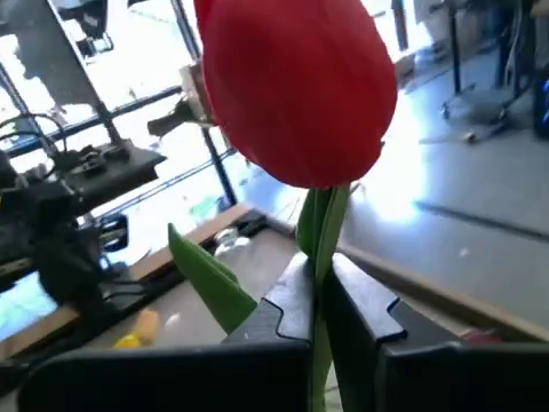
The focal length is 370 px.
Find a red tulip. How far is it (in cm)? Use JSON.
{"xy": [301, 81], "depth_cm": 7.4}
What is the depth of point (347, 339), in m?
0.077
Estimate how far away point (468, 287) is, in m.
1.642
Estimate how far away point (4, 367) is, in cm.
57.7
